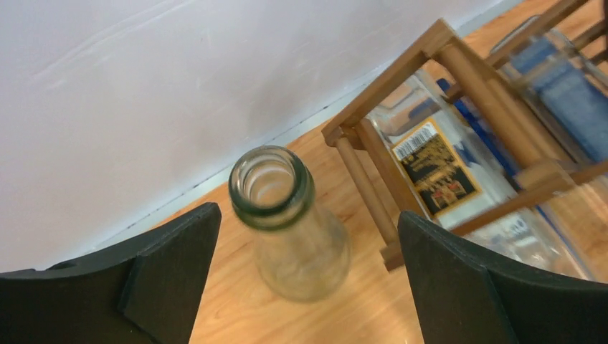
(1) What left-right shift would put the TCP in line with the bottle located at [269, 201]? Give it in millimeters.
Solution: 13 millimeters left
